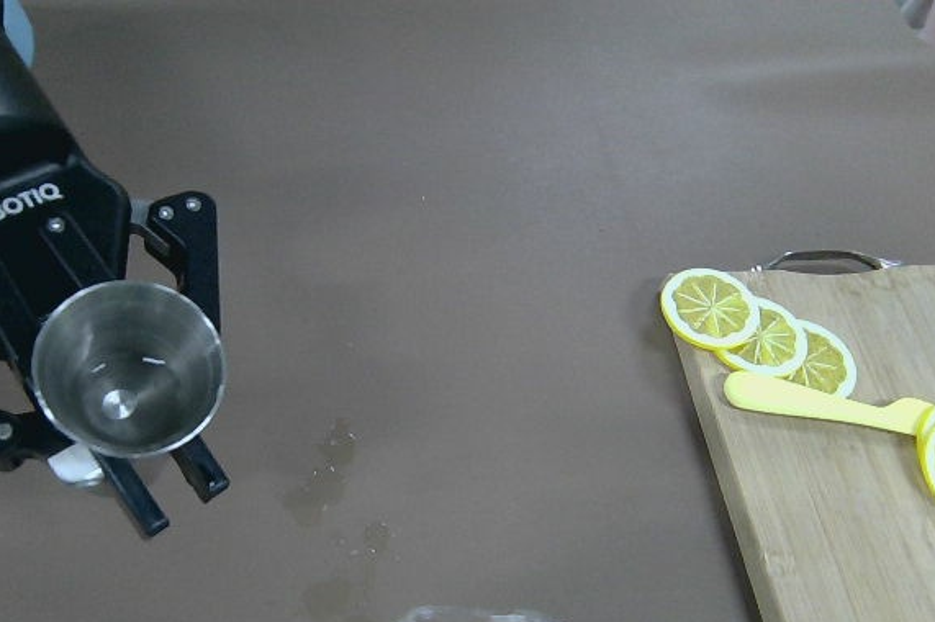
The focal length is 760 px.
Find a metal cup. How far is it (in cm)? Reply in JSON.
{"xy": [126, 364], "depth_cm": 22.6}
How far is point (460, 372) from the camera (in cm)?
44.2
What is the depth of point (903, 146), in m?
0.583
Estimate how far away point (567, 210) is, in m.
0.510
